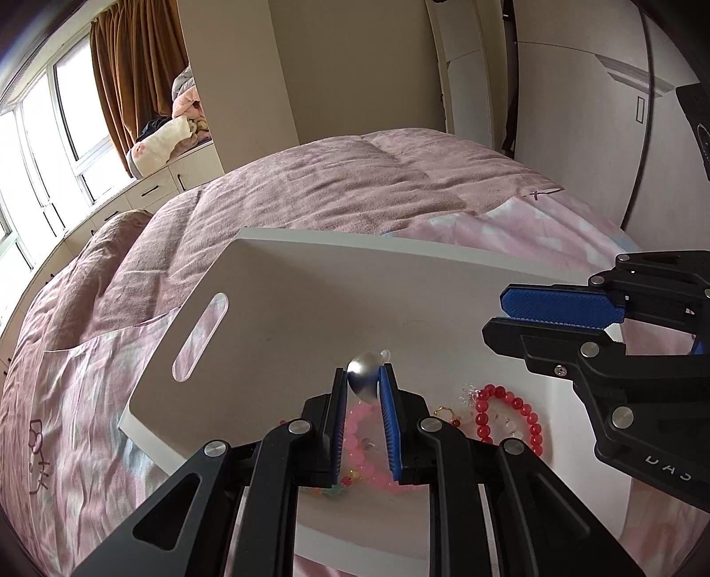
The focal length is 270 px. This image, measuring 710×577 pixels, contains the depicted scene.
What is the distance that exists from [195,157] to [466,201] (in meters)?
1.517

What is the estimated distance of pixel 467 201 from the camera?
362mm

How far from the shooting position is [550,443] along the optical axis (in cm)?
15.5

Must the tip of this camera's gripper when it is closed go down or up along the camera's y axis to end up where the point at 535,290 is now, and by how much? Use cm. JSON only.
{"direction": "up", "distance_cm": 4.2}

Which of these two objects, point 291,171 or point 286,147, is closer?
point 291,171

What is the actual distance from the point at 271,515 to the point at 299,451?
2.8 cm

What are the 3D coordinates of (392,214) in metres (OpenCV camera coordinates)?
(0.047, -0.127, 0.359)

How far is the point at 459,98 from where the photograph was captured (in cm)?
125.7

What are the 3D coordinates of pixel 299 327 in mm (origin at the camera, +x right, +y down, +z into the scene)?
(-57, 21, 262)

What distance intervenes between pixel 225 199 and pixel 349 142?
1.183 feet

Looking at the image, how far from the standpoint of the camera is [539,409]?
177 mm

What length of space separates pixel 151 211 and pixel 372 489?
1.857m

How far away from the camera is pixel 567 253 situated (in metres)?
0.245

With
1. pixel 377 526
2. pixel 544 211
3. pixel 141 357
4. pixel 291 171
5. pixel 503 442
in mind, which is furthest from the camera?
pixel 291 171

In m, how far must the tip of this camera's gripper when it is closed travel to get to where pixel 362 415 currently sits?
0.083

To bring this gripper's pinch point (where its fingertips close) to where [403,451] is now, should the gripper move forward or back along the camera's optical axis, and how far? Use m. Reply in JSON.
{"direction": "back", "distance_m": 0.058}

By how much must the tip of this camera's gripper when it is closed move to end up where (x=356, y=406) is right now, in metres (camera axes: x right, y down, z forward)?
(-0.001, 0.043, 0.072)

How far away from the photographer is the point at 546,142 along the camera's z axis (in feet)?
3.688

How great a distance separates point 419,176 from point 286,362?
1.273ft

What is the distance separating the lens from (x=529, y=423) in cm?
17.2

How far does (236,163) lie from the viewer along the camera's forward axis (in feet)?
3.449

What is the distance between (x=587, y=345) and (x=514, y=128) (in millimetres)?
1987

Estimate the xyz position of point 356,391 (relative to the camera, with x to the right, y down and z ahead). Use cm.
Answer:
(-0.1, 4.0, 12.3)

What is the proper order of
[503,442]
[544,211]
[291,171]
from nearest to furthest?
[503,442] < [544,211] < [291,171]

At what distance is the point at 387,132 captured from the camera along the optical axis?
694 millimetres

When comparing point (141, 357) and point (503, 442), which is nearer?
point (503, 442)

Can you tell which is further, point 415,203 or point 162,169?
point 162,169
